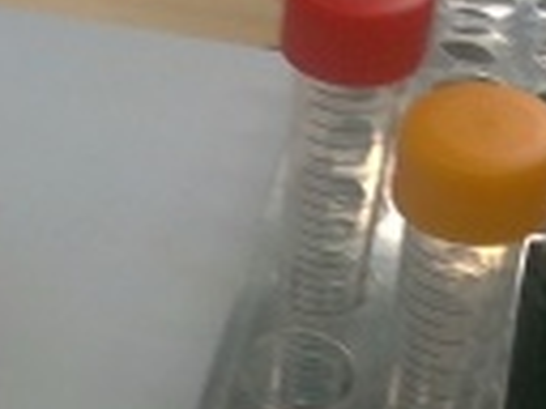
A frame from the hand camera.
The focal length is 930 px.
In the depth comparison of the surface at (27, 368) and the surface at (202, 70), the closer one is the surface at (27, 368).
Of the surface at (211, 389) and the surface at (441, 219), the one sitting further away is the surface at (211, 389).
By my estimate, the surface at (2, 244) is 28.2 cm from the camera.
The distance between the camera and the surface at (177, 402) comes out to 24.0 cm.
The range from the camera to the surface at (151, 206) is 30.1 cm.
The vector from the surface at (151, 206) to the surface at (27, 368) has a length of 7.6 cm.
